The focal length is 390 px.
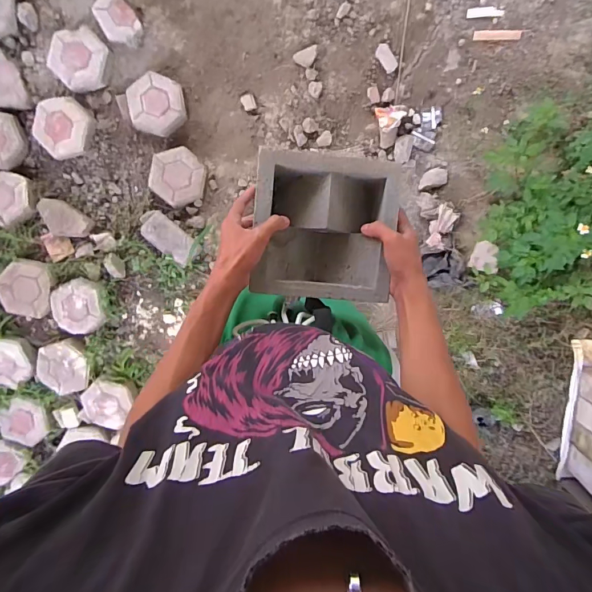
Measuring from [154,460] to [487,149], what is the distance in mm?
1555

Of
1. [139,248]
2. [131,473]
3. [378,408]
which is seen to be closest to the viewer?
[131,473]

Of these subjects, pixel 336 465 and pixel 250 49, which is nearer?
pixel 336 465

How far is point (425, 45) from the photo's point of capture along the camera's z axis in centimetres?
146.6

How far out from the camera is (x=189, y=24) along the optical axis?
145.9 centimetres

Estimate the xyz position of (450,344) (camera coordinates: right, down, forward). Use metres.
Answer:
(0.593, 0.187, 1.507)

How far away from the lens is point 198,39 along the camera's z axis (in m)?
1.47

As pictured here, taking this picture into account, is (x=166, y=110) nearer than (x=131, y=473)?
No

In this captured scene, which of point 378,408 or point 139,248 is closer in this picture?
point 378,408

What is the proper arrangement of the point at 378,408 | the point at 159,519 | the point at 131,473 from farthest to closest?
the point at 378,408
the point at 131,473
the point at 159,519

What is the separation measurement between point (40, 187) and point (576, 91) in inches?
74.88

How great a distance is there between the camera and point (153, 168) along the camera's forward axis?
4.698 ft

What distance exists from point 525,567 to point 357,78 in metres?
1.60

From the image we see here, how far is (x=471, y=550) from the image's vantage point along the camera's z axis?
22.3 centimetres

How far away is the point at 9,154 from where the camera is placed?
4.670ft

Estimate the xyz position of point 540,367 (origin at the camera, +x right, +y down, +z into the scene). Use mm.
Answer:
(908, 266, 1463)

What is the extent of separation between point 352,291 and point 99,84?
1359 millimetres

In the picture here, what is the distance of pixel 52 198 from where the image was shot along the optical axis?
4.682 ft

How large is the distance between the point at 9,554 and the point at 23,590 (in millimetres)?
20

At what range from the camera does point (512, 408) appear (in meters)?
1.49

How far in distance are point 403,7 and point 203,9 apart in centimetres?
73.4

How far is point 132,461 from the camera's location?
25.5 centimetres

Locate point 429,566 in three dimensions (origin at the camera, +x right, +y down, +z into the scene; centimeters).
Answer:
(7.2, 14.5, 21.1)
